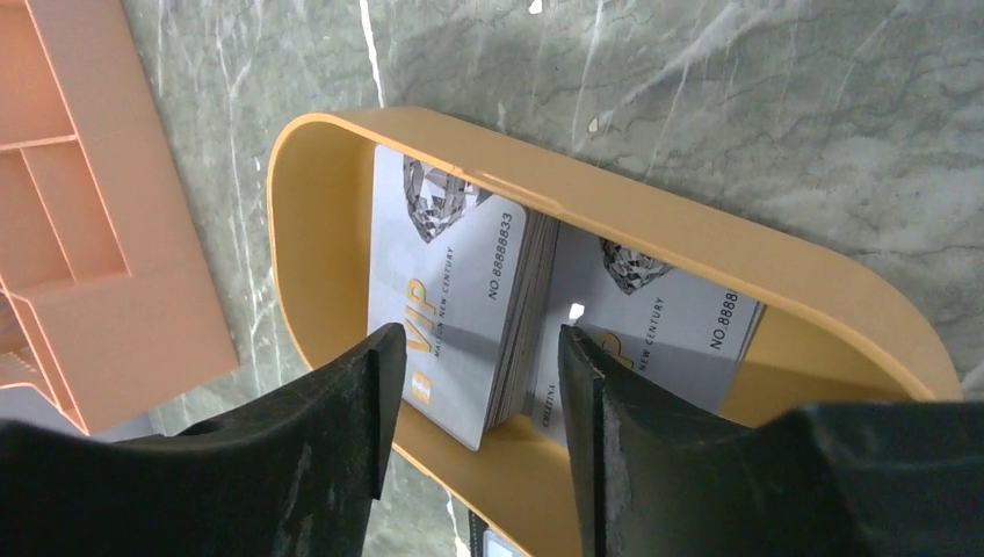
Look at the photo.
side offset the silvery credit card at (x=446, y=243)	left 1 cm
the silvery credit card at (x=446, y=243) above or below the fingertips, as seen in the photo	above
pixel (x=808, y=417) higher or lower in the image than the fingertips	lower
